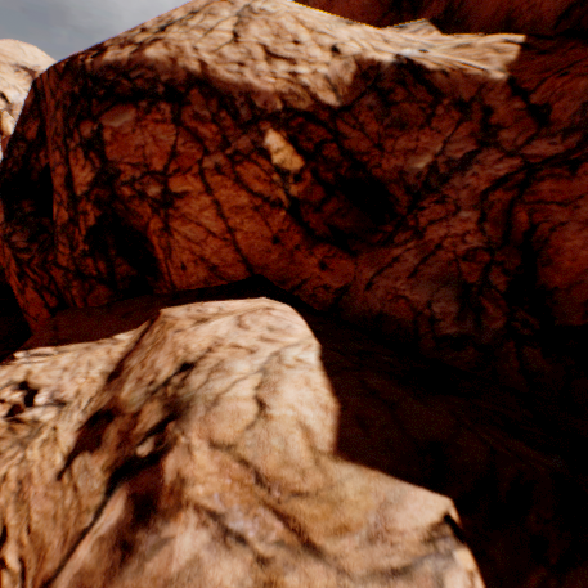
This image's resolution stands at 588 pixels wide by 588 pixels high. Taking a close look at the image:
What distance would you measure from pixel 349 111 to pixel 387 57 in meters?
1.34

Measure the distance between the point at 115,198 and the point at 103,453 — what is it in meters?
6.13

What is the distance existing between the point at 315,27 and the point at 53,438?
9.66 m

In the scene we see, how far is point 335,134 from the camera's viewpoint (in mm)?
8948

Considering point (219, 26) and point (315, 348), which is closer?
point (315, 348)

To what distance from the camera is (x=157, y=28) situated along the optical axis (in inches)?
409

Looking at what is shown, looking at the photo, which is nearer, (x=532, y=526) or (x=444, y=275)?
(x=532, y=526)

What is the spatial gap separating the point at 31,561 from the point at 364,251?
7.40 metres

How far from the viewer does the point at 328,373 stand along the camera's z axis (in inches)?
220

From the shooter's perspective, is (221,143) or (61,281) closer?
(221,143)

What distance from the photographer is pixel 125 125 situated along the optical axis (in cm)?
944

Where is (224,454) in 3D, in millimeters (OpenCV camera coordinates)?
(-802, 1900, 4752)

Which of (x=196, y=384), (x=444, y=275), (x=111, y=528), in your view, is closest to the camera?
(x=111, y=528)

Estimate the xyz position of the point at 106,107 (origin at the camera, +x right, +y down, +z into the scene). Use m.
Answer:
(-3.99, -3.96, 9.64)

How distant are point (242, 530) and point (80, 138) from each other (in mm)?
9177

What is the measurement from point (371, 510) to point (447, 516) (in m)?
0.78

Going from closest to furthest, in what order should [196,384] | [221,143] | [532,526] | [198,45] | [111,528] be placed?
1. [532,526]
2. [111,528]
3. [196,384]
4. [221,143]
5. [198,45]

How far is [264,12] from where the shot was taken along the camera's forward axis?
10.2m

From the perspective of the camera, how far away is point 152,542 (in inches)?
165

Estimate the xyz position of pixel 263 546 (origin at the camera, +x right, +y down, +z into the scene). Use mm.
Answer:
(-305, 2552, 3974)

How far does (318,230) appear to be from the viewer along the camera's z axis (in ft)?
30.1

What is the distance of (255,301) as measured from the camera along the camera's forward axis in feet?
27.4

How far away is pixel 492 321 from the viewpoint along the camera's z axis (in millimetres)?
7260
